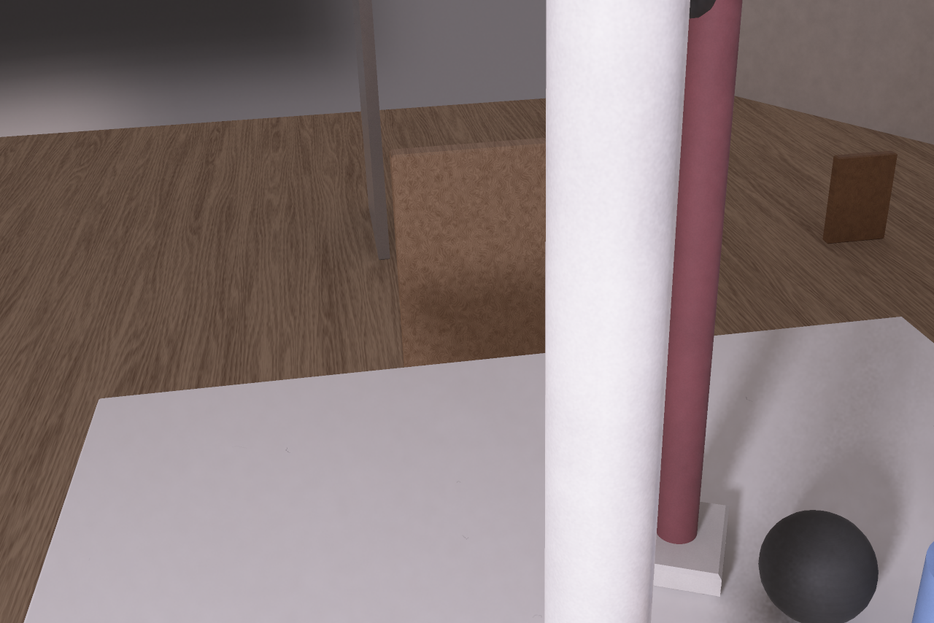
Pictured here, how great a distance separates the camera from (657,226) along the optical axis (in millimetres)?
183

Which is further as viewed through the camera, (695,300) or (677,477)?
(677,477)

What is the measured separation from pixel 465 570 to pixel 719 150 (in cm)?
26.4

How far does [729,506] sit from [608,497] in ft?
1.383

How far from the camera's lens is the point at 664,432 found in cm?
52.7

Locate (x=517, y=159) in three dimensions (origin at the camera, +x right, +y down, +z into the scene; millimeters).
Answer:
(87, -262, 1747)

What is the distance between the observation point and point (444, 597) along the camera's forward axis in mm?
539

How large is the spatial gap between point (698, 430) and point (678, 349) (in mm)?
48

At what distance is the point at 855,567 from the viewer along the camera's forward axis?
483 mm

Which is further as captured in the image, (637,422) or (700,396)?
(700,396)

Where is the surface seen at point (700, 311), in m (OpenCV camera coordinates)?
(0.112, 0.000, 0.487)

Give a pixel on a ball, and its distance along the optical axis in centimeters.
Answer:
(818, 567), 48.3 centimeters

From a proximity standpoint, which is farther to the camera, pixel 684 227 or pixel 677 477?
pixel 677 477

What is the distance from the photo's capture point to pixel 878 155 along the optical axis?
3007 mm

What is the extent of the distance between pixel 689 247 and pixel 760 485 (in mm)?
212

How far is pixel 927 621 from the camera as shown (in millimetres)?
460

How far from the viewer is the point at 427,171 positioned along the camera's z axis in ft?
5.683

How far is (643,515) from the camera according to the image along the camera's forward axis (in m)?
0.212
